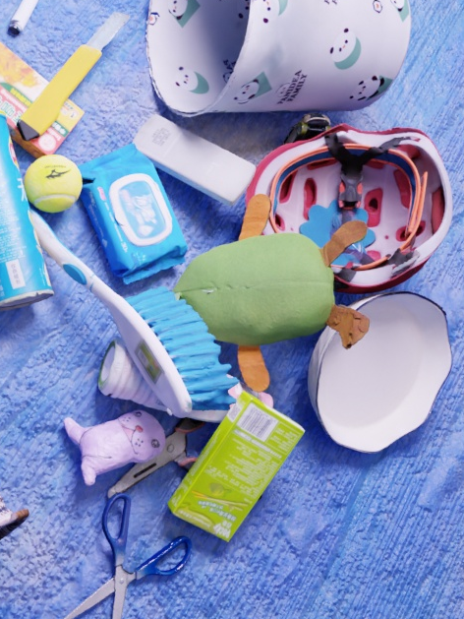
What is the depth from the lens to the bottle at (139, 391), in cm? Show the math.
Edge pixels: (108, 346), (274, 407)
Physical size parallel to the image plane ≈ 20.0 cm
Size in pixels = √((274 − 108)² + (407 − 346)²) = 177 px
Focal length ≈ 900 px
Depth = focal length × physical size / size in pixels = 900 × 20.0 / 177 = 101.7 cm
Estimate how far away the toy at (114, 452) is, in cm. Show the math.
Edge pixels: (80, 465), (165, 434)
Physical size parallel to the image plane ≈ 9.9 cm
Size in pixels = √((165 − 80)² + (465 − 434)²) = 90 px
Depth = focal length × physical size / size in pixels = 900 × 9.9 / 90 = 99.0 cm
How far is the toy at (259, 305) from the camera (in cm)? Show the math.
Edge pixels: (215, 339), (365, 223)
Physical size parallel to the image plane ≈ 21.2 cm
Size in pixels = √((365 − 215)² + (339 − 223)²) = 190 px
Depth = focal length × physical size / size in pixels = 900 × 21.2 / 190 = 100.4 cm
